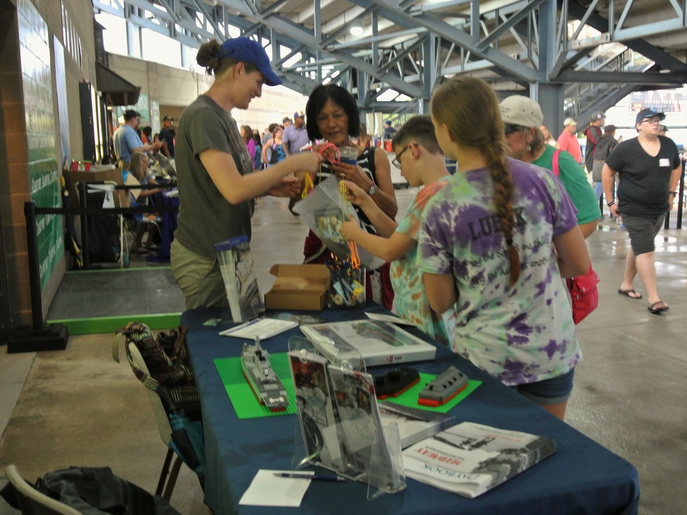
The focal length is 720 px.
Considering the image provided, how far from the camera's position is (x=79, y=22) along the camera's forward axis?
11746 mm

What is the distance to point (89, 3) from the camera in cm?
1501

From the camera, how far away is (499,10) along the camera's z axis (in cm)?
1522

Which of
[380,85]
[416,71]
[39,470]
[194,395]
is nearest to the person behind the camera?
[194,395]

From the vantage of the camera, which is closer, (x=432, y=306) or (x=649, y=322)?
(x=432, y=306)

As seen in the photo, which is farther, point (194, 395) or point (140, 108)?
point (140, 108)

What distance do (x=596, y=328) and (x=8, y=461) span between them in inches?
161

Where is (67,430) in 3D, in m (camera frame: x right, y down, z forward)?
(-1.37, 0.86, 3.54)

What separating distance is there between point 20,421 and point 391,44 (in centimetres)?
1904

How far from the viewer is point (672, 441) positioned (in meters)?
3.43

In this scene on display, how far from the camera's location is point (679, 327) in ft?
17.8

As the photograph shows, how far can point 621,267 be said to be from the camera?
25.3 ft

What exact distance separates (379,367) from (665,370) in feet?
10.5

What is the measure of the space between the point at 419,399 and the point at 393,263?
787mm

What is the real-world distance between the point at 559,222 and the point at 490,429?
689 mm

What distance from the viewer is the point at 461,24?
17.0m

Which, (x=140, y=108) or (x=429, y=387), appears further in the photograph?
(x=140, y=108)

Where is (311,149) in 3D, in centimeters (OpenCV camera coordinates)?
(-13, -44, 289)

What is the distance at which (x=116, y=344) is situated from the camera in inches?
82.8

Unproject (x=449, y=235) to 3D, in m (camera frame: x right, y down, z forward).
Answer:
(0.27, -0.06, 1.85)

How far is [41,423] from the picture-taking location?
3.64 meters

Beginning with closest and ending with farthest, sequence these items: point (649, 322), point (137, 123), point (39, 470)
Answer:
point (39, 470) → point (649, 322) → point (137, 123)

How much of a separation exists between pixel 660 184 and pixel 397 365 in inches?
180
